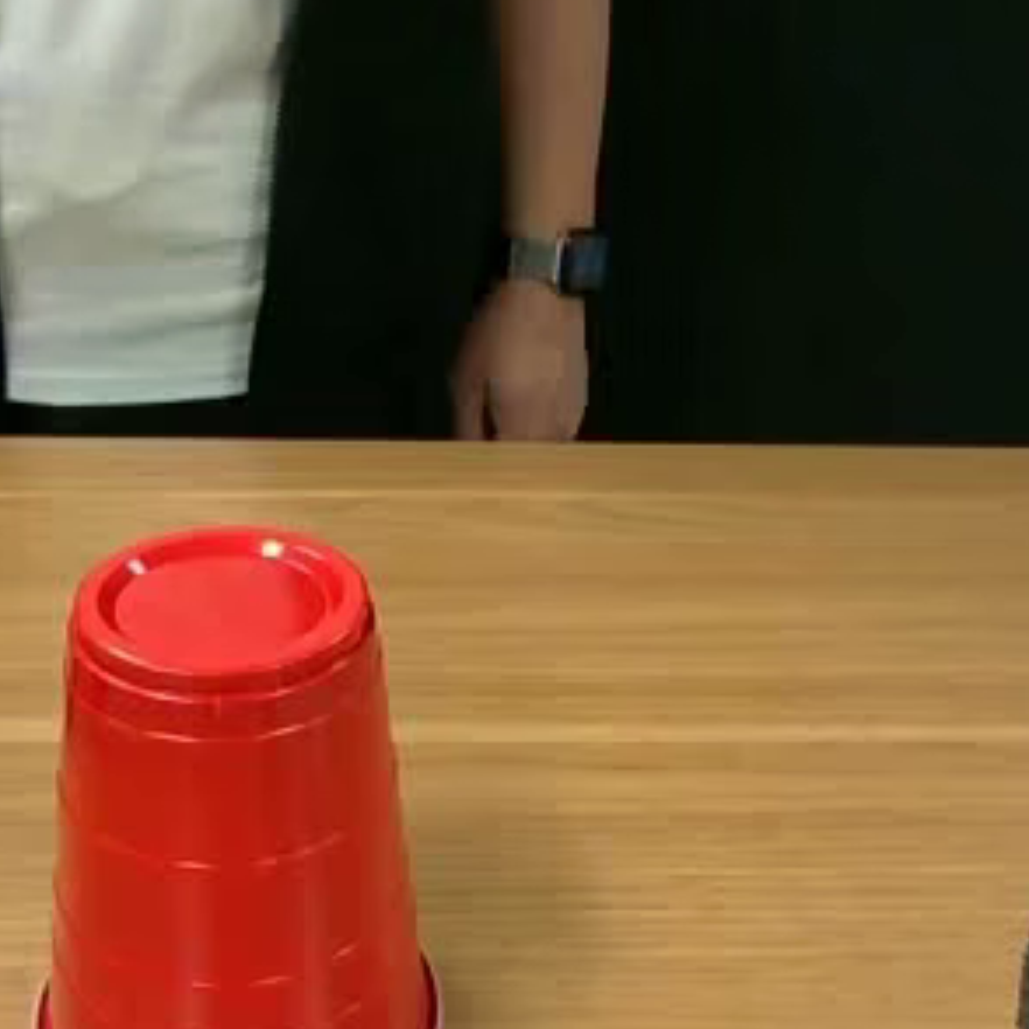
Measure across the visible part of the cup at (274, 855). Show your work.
Physical size: about 7.4 cm
Endpoints: (57, 855), (404, 855)
Size in pixels = 404 - 57 = 347 px
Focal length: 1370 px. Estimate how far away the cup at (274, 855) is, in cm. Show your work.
Distance from the camera = focal length * physical size / size in pixels = 1370 * 7.4 / 347 = 29.2 cm
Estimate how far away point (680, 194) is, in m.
0.92
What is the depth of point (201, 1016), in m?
0.28
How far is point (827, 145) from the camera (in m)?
0.92
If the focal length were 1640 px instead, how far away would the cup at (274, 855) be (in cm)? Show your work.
Distance from the camera = focal length * physical size / size in pixels = 1640 * 7.4 / 347 = 35.0 cm
